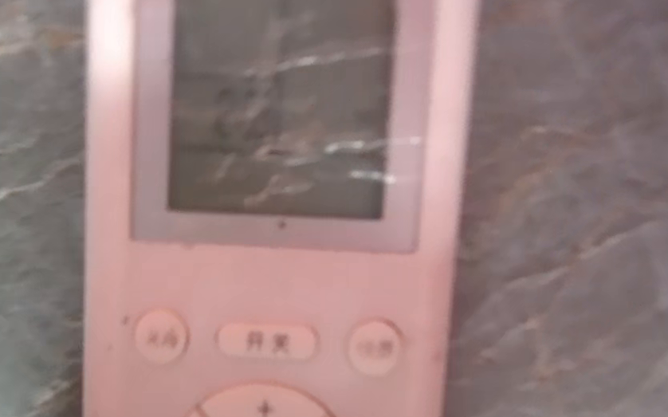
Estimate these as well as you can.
What distance separates point (x=571, y=254) from the camera? Measure in m. Leave out the unit.
=> 0.102
What distance separates point (x=45, y=145) from the camera? Measure in m. Leave out the unit.
=> 0.083
What distance separates point (x=354, y=395) from the camera? Measure in m. Leave out the unit.
=> 0.077
What distance separates point (x=39, y=28) from the camera? Measure in m. Leave out the unit.
=> 0.082
